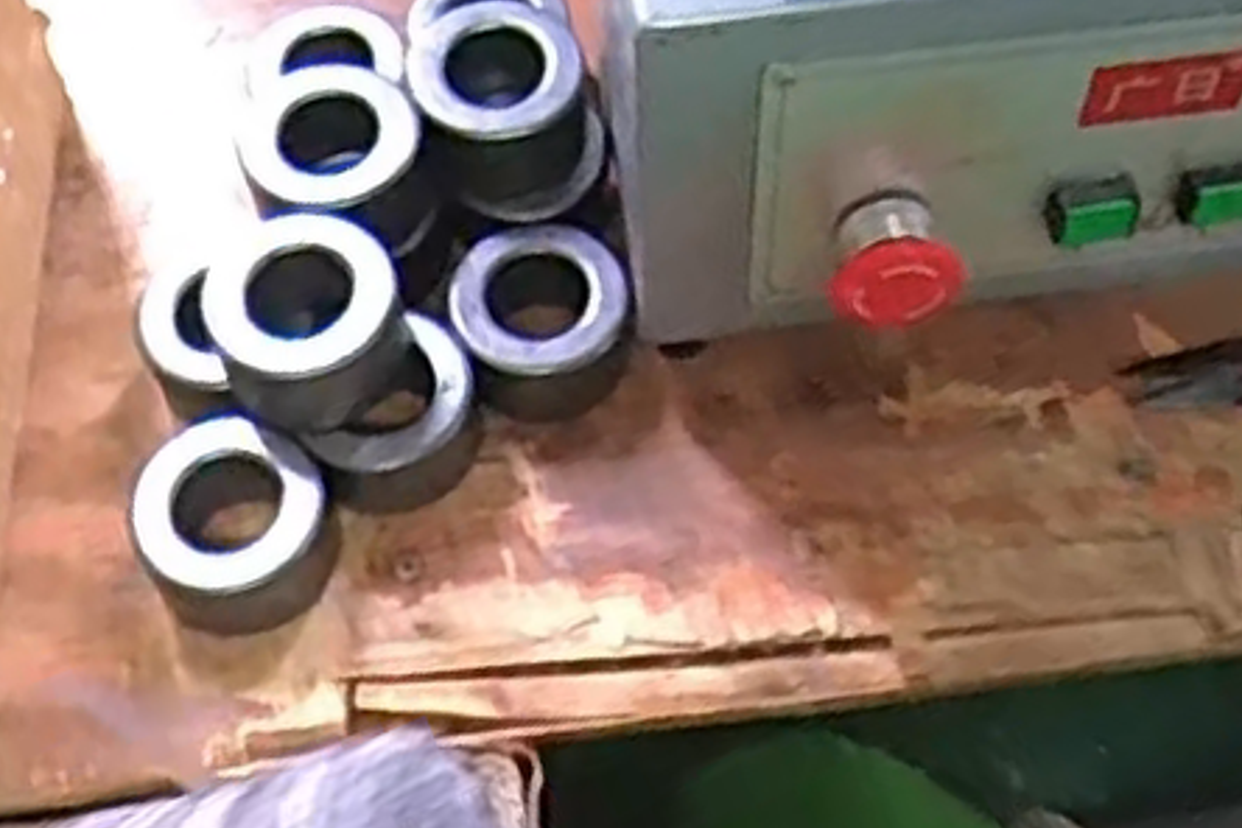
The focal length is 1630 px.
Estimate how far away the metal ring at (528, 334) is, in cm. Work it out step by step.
Opposite edges: (539, 224), (539, 422)
Real size ~ 6.9 cm
Size in the image = 422 - 224 = 198 px
Distance from the camera = focal length * real size / size in the image = 1630 * 6.9 / 198 = 56.8 cm
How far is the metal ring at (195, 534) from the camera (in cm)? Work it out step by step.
Opposite edges: (233, 414), (232, 635)
Real size ~ 7.2 cm
Size in the image = sqrt((233 - 232)**2 + (635 - 414)**2) = 221 px
Distance from the camera = focal length * real size / size in the image = 1630 * 7.2 / 221 = 53.1 cm
